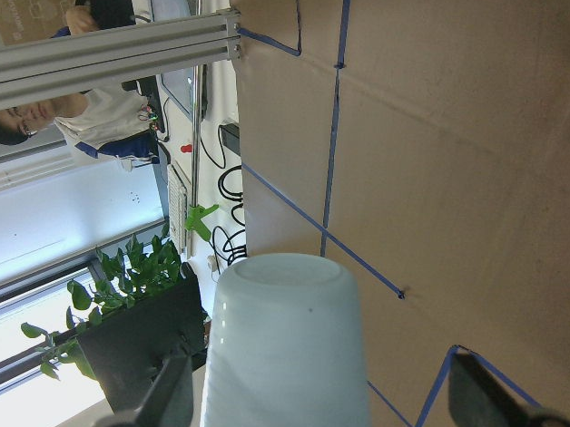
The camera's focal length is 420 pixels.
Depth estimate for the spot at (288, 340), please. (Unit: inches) around 5.8 in
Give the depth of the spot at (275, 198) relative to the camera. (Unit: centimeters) around 73.2 cm
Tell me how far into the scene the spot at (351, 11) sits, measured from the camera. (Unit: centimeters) around 44.3 cm
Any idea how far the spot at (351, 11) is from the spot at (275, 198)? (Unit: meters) around 0.355 m
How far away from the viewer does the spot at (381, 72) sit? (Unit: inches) around 17.4 in
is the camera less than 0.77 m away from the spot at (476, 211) yes
